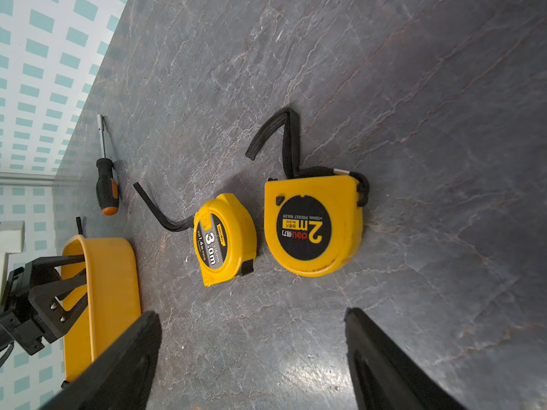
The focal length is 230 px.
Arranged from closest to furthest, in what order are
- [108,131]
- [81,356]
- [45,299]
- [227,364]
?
[227,364] < [45,299] < [81,356] < [108,131]

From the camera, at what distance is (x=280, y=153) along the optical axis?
0.18 meters

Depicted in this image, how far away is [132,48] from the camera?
0.33 m

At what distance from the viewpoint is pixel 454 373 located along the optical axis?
122 millimetres

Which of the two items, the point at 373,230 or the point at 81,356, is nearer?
the point at 373,230

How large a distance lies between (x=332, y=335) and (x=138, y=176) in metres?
0.31

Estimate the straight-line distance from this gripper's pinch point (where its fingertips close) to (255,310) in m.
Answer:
0.10

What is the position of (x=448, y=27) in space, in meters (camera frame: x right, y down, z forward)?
(0.085, -0.081, 0.120)

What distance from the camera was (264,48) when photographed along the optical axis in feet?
0.60

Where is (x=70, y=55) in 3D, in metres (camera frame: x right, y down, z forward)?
(-0.412, -0.282, 0.416)

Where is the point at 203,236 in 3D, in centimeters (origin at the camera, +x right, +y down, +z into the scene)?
(-5.8, 2.4, 18.4)

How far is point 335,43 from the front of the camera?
0.15 meters

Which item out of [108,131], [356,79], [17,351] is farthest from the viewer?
[17,351]

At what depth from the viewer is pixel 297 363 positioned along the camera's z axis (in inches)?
6.75

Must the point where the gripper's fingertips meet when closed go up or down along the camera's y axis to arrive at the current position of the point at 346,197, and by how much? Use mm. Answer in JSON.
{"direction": "up", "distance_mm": 52}

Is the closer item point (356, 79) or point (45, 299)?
point (356, 79)

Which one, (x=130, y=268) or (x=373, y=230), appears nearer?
(x=373, y=230)

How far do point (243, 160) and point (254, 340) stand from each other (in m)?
0.14

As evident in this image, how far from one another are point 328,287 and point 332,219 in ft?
0.17

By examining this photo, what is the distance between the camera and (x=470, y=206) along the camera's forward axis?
0.12 meters

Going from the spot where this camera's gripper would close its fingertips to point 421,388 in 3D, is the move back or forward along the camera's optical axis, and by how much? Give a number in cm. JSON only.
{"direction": "back", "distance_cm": 3.2}

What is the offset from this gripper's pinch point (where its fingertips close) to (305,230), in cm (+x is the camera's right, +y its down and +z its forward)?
(2.7, -3.5, 4.0)

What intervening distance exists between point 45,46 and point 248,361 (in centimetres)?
61.0

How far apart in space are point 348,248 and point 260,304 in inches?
3.94

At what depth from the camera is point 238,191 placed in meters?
0.20

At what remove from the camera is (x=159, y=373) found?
0.29 m

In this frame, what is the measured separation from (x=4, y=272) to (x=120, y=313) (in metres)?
0.13
